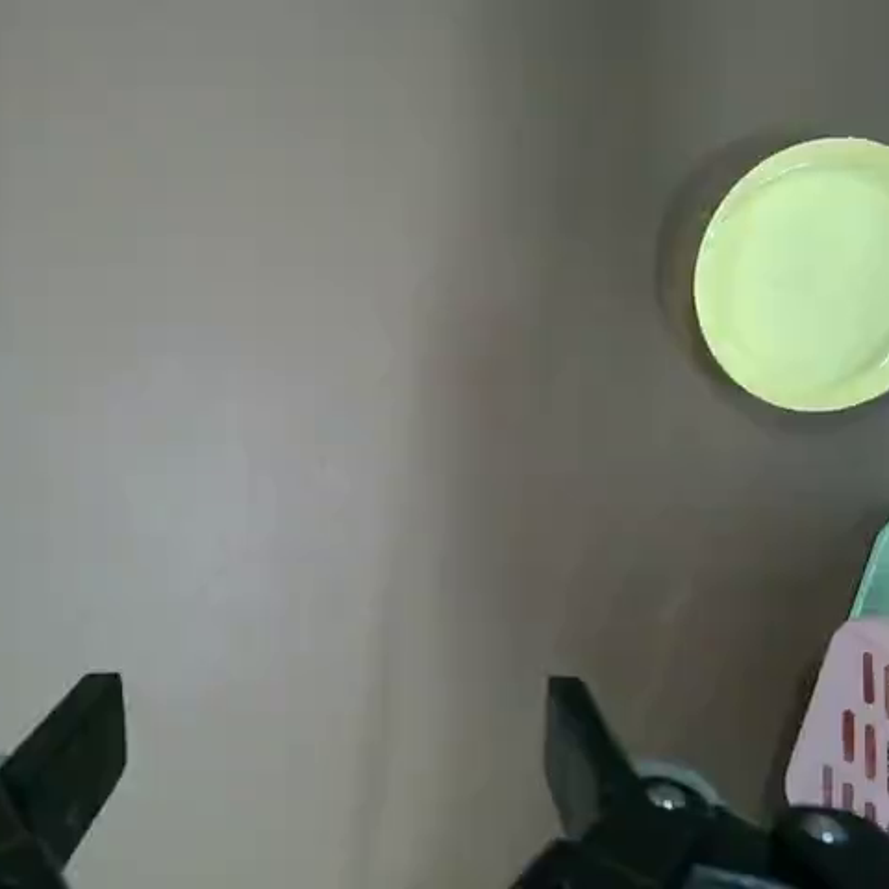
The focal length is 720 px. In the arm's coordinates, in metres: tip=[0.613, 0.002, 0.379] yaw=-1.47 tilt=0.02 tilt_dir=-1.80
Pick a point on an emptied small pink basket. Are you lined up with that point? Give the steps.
Emptied small pink basket: at (882, 739)
Where the gripper would land: (365, 455)
Error right in the image ≈ 0.321 m
Error up in the image ≈ -0.163 m
Image right, in the arm's axes = (cos(yaw), sin(yaw)) = (cos(-1.47), sin(-1.47)) = (0.101, -0.995)
Image up, in the arm's axes = (-sin(yaw), cos(yaw)) = (0.995, 0.101)
Move = error right · image right + error up · image up = 0.321 · (0.101, -0.995) + (-0.163) · (0.995, 0.101) = (-0.130, -0.336) m
Goal = tip + move = (0.613, 0.002) + (-0.130, -0.336) = (0.483, -0.334) m
Length of the move = √((-0.130)² + (-0.336)²) = 0.360 m
Lined up (within 0.02 m)? 0.360 ≥ 0.02, so no
